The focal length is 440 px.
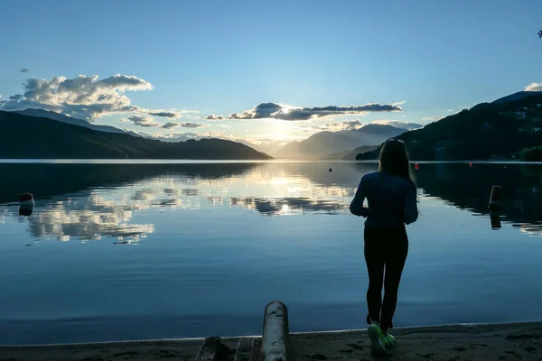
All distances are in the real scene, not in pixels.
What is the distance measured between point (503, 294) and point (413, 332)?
14.7 ft

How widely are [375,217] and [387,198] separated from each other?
0.35m

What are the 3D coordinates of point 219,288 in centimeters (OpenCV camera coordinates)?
(-128, 266, 1094)

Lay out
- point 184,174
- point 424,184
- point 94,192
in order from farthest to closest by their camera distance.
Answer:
1. point 184,174
2. point 424,184
3. point 94,192

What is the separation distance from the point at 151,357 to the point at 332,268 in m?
7.53

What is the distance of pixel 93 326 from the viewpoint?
8430 mm

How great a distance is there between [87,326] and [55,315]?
1.08 meters

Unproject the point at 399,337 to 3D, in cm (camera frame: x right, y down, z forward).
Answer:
(204, 250, 703)

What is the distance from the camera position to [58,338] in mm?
7883

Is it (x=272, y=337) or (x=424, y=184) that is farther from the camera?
(x=424, y=184)

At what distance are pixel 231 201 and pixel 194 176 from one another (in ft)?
134

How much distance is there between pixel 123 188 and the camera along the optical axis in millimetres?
44625

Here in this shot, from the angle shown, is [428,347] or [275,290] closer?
[428,347]

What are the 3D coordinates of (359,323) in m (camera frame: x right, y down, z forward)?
(1.74, 2.80, 8.69)

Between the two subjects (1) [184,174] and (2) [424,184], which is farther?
(1) [184,174]

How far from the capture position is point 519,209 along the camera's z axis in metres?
27.1

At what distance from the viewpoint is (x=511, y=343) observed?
6742 millimetres

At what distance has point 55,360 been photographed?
245 inches

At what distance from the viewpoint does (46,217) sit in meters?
23.5

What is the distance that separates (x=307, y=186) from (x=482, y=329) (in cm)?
4313

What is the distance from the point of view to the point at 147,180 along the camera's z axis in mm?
58469

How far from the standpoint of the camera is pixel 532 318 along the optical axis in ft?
29.3

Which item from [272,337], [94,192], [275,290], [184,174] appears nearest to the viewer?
[272,337]
